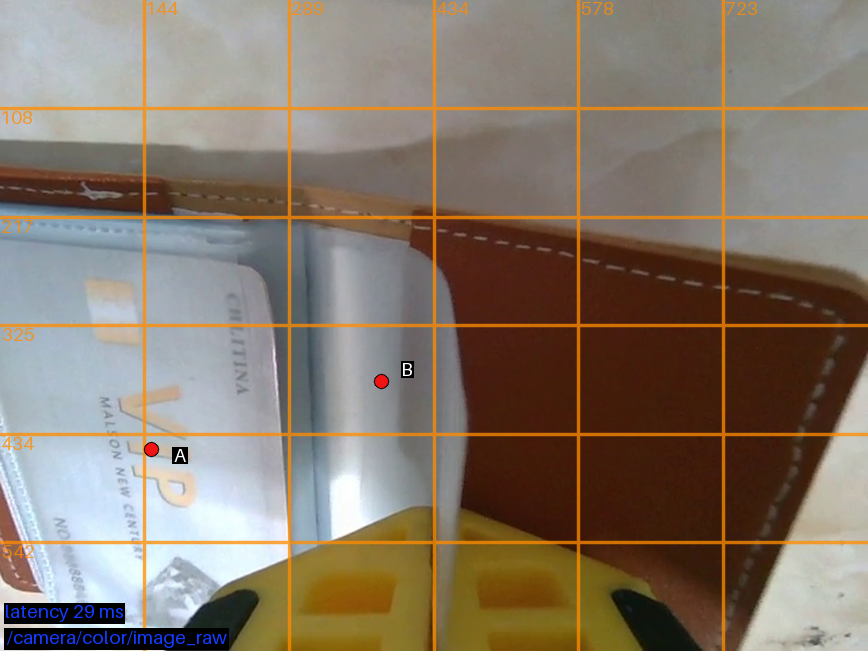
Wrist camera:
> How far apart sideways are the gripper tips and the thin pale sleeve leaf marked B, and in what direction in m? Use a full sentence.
Compared with the fingertips, the thin pale sleeve leaf marked B sits off to the side by 0.010 m to the left.
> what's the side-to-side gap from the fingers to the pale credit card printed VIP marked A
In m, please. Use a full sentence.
The left/right displacement of the pale credit card printed VIP marked A relative to the tool tip is 0.053 m to the left.
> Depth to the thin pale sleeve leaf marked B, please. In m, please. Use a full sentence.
The thin pale sleeve leaf marked B appears at a camera distance of 0.097 m.
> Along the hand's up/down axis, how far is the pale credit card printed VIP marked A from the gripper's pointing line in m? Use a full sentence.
Aligning the fingers with the pale credit card printed VIP marked A, as seen in the wrist camera, takes a vertical move of 0.011 m up.
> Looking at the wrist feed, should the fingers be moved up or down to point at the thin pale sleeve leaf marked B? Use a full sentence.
To point straight at the thin pale sleeve leaf marked B, the robot's hand shifts in its camera picture up.
